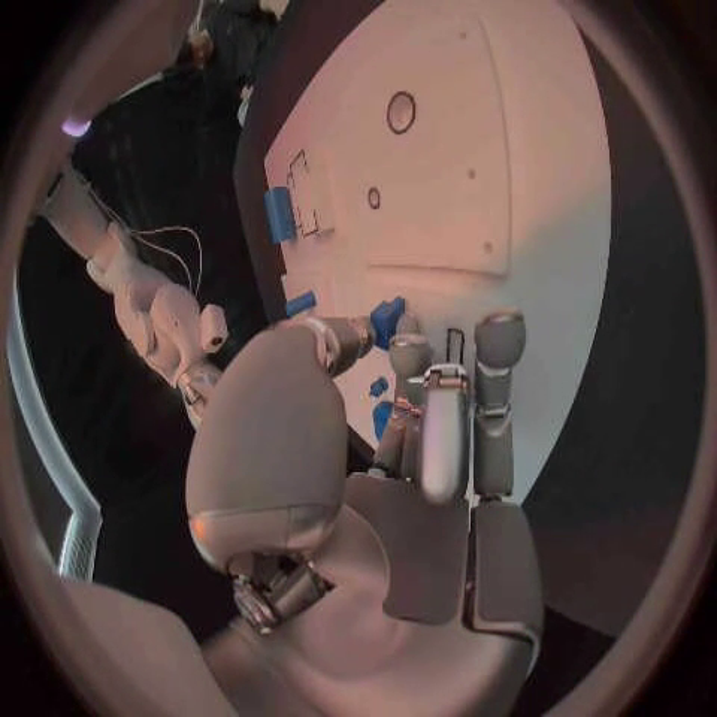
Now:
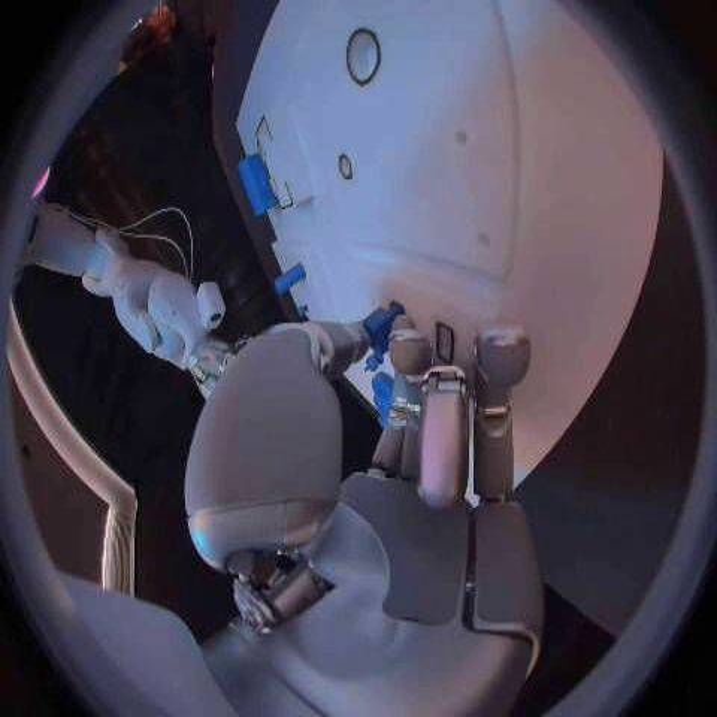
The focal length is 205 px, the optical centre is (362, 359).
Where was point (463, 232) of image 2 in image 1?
[468, 243]
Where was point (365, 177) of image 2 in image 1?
[391, 206]
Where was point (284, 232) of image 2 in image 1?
[297, 263]
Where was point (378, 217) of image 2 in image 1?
[397, 239]
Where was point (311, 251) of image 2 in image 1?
[323, 281]
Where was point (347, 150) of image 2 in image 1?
[378, 184]
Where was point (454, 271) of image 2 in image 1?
[461, 279]
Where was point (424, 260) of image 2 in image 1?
[435, 274]
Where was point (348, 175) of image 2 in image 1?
[376, 205]
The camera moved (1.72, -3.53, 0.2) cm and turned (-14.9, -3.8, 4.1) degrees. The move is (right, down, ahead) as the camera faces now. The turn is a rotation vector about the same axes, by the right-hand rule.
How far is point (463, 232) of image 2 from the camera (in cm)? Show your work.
Same point in image 1: (468, 243)
Lens distortion: too large to triangulate
Depth by eye ≈ 7.5 cm
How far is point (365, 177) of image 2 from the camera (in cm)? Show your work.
Same point in image 1: (391, 206)
Lens distortion: too large to triangulate
Depth by eye ≈ 9.8 cm
